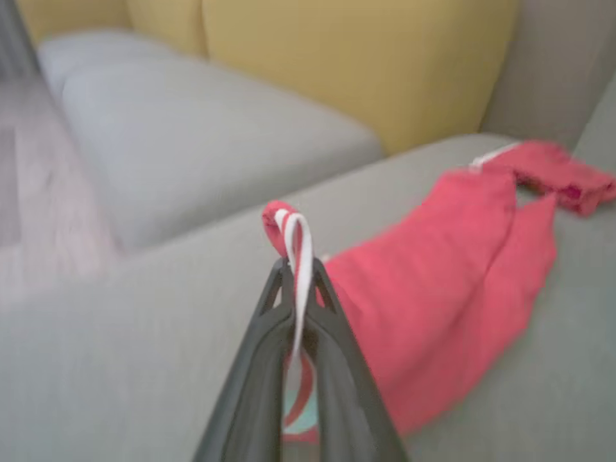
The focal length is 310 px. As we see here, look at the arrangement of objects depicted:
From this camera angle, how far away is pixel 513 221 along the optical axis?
344mm

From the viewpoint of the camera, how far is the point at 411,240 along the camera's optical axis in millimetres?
307

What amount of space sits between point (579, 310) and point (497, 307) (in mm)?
112

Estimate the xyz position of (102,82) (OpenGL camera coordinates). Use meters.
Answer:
(-0.641, 0.466, -0.957)

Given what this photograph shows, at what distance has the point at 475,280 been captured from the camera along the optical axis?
0.885 feet

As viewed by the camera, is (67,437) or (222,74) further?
(222,74)

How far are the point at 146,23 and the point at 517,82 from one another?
6.700 feet

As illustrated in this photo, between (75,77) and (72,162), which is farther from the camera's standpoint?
(72,162)

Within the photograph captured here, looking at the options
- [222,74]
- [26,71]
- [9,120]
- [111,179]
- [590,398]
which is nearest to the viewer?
[590,398]

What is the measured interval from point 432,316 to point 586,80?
2.663ft

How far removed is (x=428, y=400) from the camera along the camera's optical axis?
20.6 cm

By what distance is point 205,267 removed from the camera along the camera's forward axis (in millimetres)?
329

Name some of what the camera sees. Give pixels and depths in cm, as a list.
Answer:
- garment (439, 275): 26.6 cm

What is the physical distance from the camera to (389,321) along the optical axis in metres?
0.22

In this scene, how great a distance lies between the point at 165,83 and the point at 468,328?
100.9 centimetres

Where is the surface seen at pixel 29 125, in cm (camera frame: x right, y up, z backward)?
(-154.3, 58.8, -164.9)

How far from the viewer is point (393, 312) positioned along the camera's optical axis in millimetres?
228

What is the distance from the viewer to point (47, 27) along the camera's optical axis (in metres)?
1.91
